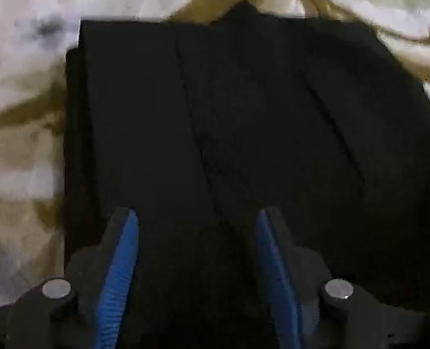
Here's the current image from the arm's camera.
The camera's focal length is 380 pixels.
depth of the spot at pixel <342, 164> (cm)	16.3
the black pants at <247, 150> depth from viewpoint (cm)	16.6
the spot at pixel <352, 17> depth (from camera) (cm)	30.5
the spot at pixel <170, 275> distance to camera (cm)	13.0
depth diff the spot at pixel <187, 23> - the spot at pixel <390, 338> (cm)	12.9
